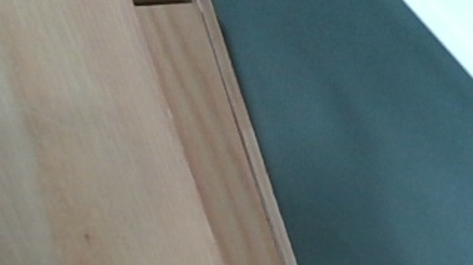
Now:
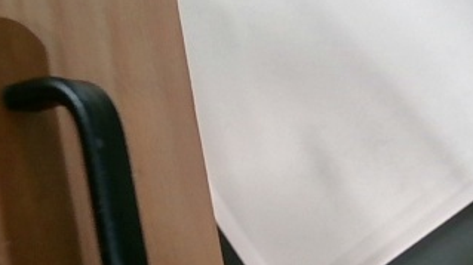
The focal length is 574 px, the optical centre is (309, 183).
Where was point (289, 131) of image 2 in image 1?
out of view
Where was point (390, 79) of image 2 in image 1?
out of view
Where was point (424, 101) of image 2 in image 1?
out of view
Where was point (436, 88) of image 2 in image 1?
out of view
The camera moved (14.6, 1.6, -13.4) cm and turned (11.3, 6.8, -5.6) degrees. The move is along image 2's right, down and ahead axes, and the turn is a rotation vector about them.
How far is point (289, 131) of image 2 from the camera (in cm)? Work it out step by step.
Same point in image 1: out of view, so can't triangulate
Depth by eye ~ 41.6 cm
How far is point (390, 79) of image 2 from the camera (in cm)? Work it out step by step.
Same point in image 1: out of view, so can't triangulate
Depth by eye ~ 38.5 cm
